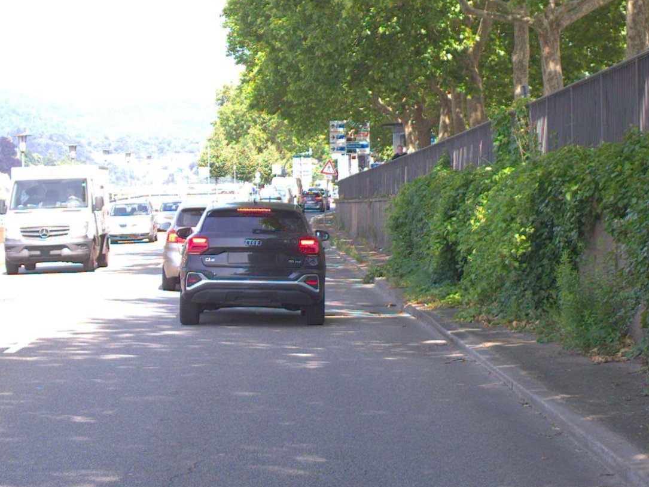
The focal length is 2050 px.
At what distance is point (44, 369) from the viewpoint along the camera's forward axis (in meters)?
18.2

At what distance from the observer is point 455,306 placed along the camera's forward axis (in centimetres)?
2644

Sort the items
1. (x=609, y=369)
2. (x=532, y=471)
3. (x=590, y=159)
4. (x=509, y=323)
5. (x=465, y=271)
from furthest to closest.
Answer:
(x=465, y=271) > (x=509, y=323) > (x=590, y=159) > (x=609, y=369) > (x=532, y=471)

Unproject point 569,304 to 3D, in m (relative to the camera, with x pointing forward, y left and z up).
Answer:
(21.54, -2.57, -0.63)

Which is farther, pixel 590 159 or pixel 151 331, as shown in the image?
pixel 151 331

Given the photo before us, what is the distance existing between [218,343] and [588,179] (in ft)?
14.8

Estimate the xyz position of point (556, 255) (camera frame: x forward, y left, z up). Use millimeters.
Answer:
(21390, -2417, -125)

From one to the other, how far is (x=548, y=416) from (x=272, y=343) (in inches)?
303

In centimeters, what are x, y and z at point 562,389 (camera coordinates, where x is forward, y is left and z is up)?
(1528, -177, -108)

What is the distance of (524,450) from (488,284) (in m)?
15.0

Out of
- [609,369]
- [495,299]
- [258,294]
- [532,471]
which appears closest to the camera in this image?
[532,471]

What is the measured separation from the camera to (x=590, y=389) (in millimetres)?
15161

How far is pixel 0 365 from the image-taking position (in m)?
18.8

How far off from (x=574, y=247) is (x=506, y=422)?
7137 millimetres

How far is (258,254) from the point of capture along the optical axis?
80.2ft

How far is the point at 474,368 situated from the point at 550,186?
326 centimetres

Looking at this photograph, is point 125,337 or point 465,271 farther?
point 465,271

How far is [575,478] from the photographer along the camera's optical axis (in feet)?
37.5

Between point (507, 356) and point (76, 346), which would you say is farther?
point (76, 346)

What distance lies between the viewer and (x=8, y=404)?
15.2 metres

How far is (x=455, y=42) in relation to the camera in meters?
59.5

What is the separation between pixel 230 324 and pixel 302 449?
40.0 ft

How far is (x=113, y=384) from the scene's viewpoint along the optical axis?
16.8 metres
